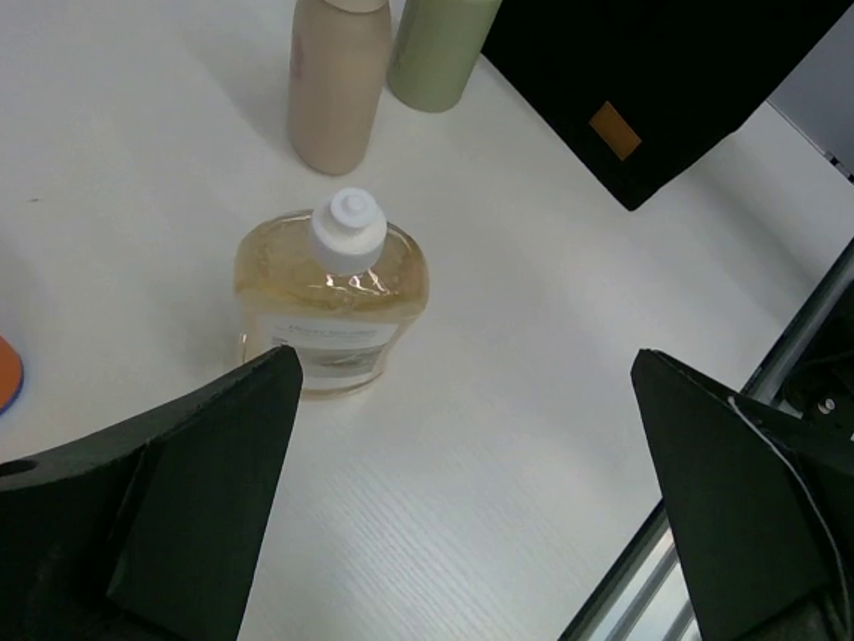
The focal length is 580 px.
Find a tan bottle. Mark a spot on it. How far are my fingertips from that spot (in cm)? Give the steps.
Where the fingertips would meet: pixel (467, 363), depth: about 14.9 cm
Tan bottle: pixel (342, 42), depth: about 35.1 cm
Ahead = object depth - fingertip depth = 35.1 - 14.9 = 20.2 cm
Right of the fingertips: about -7.9 cm
Down from the fingertips: about -16.8 cm
Straight-line distance = sqrt(ahead^2 + right^2 + down^2) = sqrt(20.2^2 + (-7.9)^2 + (-16.8)^2) = 27.4 cm
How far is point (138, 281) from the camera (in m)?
0.370
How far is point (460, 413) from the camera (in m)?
0.402
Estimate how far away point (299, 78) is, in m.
0.387
